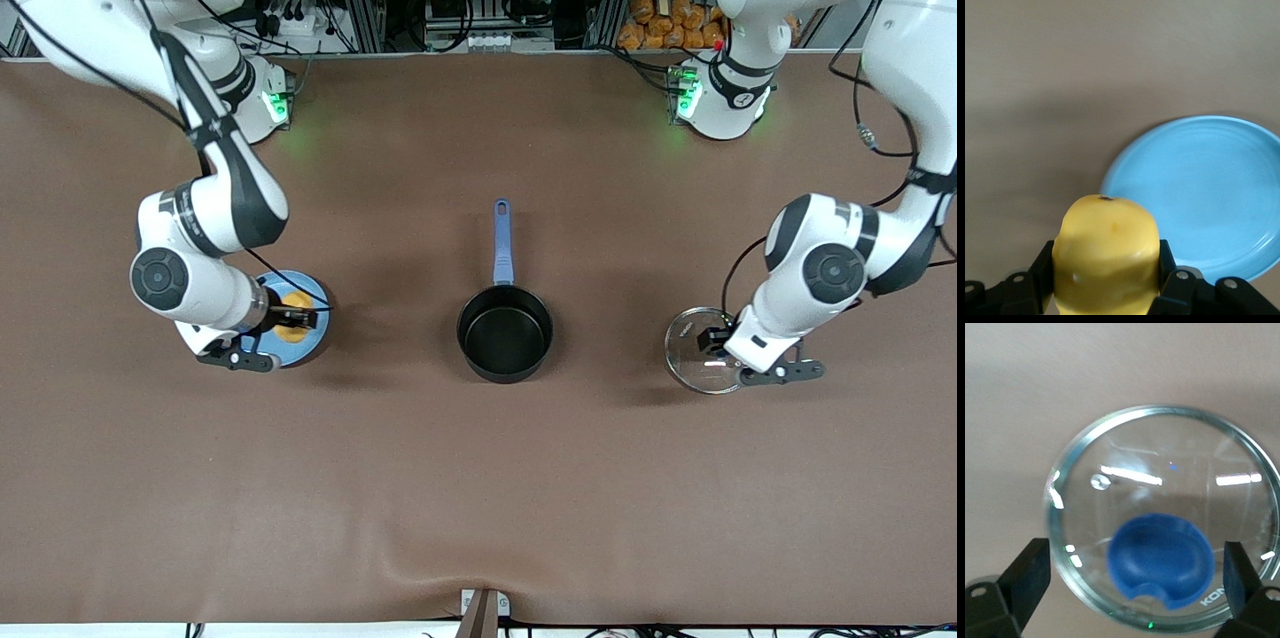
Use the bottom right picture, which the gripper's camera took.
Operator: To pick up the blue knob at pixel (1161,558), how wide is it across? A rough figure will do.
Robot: approximately 6 cm
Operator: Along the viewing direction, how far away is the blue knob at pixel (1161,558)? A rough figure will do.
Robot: approximately 19 cm
